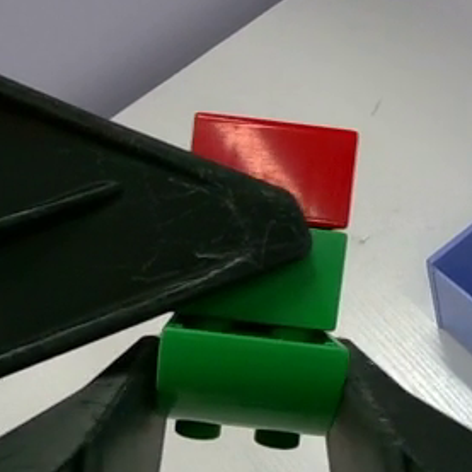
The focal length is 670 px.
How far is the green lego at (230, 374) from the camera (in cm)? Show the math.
True size ~ 3.2 cm
Edges: (159, 366), (343, 387)
Size in pixels = sqrt((343 - 159)**2 + (387 - 366)**2) = 185 px
Depth = focal length * true size / size in pixels = 670 * 3.2 / 185 = 11.6 cm
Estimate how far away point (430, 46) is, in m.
0.57
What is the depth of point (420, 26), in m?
0.59
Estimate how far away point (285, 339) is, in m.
0.12
